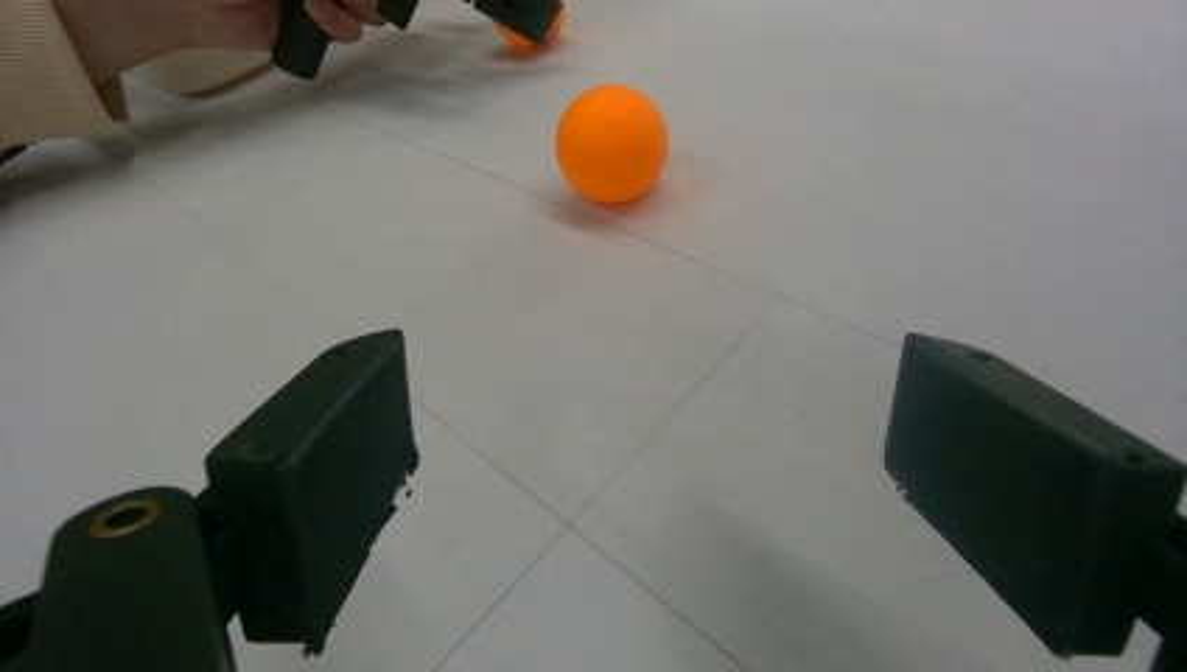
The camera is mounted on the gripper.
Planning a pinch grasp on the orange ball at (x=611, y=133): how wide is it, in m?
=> A gripper closing on the orange ball at (x=611, y=133) needs an opening of about 0.038 m.
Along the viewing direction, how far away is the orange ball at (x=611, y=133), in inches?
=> The camera sees the orange ball at (x=611, y=133) at a depth of 7.9 in.
